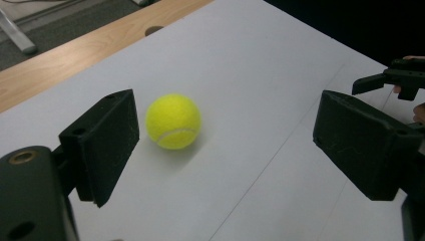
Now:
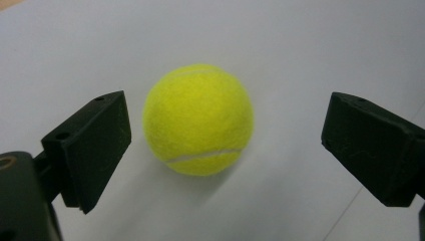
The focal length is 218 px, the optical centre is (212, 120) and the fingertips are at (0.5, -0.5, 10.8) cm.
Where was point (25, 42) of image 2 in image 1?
[77, 94]
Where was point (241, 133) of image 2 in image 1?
[192, 120]
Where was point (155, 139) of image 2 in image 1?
[152, 126]
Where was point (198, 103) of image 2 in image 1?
[170, 108]
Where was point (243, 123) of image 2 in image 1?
[193, 116]
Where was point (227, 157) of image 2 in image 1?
[186, 133]
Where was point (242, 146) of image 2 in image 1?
[194, 128]
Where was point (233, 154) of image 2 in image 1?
[189, 132]
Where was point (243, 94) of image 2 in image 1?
[192, 104]
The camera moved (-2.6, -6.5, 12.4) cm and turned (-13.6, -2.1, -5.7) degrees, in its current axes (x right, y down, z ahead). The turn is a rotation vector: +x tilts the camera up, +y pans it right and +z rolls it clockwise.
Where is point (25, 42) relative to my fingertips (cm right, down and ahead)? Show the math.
Same point in image 1: (77, 94)
Lens distortion: small
With the camera's turn undone = (77, 94) rotated by (13.6, 2.1, 5.7) degrees = (85, 26)
Disparity in x = 85 − 25 = 60 px
Pixels from centre = 85 − 212 = -127 px
Depth = (focal length × move right − pixels from centre × move ahead) / disparity = (218 × (-2.6) − (-127) × 12.4) / 60 = (-566.8 − (-1574.8)) / 60 = 1008 / 60 = 16.8 cm
Right of the camera ≈ -14.6 cm
Down from the camera ≈ -6.0 cm
Offset = (right, down, depth) − fingertips = (-14.6, -6.0, 16.8) − (0.5, -0.5, 10.8) = (-15.1, -5.5, 6.0) cm
Would the fingertips close on that exact spot? no
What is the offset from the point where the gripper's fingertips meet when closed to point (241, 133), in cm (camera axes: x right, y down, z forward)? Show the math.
Same point in image 1: (192, 120)
Lens distortion: small
With the camera's turn undone = (192, 120) rotated by (13.6, 2.1, 5.7) degrees = (202, 66)
Disparity in y = 66 − 133 = -67 px
Pixels from centre = 66 − 120 = -54 px
Depth = (focal length × move down − pixels from centre × move ahead) / disparity = (218 × (-6.5) − (-54) × 12.4) / (-67) = (-1417 − (-669.6)) / (-67) = -747.4 / (-67) = 11.2 cm
Right of the camera = (x − centre x) × depth / focal length = (241 − 212) × 11.2 / 218 = 1.5 cm
Down from the camera = (y − centre y) × depth / focal length = (133 − 120) × 11.2 / 218 = 0.7 cm
Offset = (right, down, depth) − fingertips = (1.5, 0.7, 11.2) − (0.5, -0.5, 10.8) = (1.0, 1.2, 0.4) cm
Would the fingertips close on that exact spot? maybe
